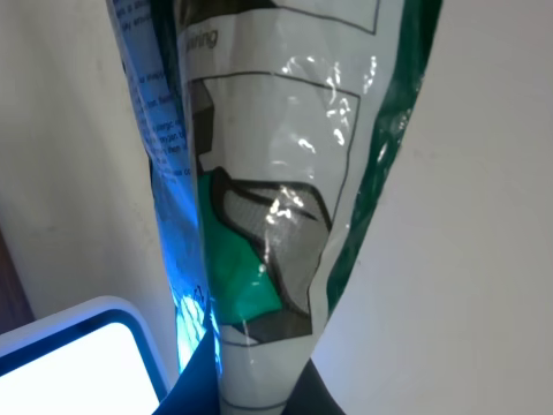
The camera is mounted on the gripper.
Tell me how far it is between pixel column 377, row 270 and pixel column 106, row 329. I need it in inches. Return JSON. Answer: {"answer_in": 5.6}
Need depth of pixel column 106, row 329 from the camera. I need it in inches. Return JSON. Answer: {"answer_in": 6.6}
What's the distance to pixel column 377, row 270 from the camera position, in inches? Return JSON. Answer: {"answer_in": 8.3}
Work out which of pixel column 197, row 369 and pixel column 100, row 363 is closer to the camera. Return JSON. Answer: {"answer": "pixel column 197, row 369"}
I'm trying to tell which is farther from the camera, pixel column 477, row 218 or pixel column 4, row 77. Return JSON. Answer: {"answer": "pixel column 4, row 77"}
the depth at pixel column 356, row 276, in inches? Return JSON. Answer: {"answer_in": 8.4}
